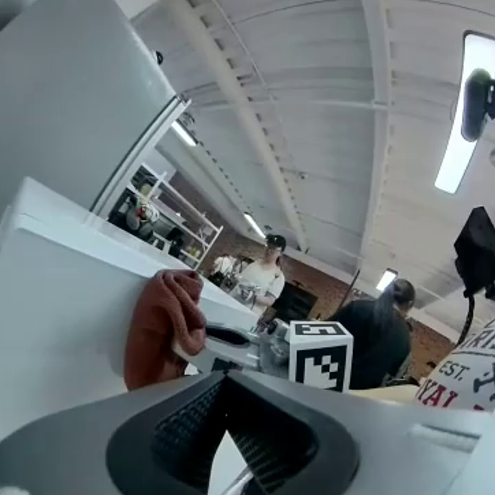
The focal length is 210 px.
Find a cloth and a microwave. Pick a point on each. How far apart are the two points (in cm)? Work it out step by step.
Cloth: at (159, 332), depth ≈ 19.8 cm
Microwave: at (49, 327), depth ≈ 13.4 cm
Offset in the image plane ≈ 7.6 cm
Depth offset = 19.8 - 13.4 = 6.4 cm
Straight-line distance = sqrt(offset in the image plane^2 + depth offset^2) = sqrt(7.6^2 + 6.4^2) = 9.9 cm
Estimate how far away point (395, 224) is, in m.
2.31
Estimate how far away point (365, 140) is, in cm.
157.4
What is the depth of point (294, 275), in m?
4.19
